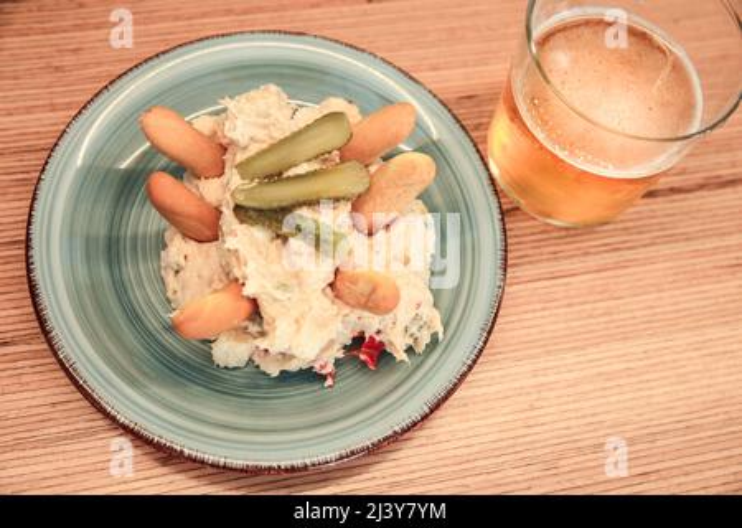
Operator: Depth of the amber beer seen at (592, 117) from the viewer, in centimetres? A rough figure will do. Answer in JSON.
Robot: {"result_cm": 54}
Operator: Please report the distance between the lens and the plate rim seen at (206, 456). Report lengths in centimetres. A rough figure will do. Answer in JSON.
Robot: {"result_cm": 49}
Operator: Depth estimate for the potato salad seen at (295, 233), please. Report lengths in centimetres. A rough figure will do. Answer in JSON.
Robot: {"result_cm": 51}
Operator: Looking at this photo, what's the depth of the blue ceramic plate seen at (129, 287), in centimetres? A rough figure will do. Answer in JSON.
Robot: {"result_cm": 54}
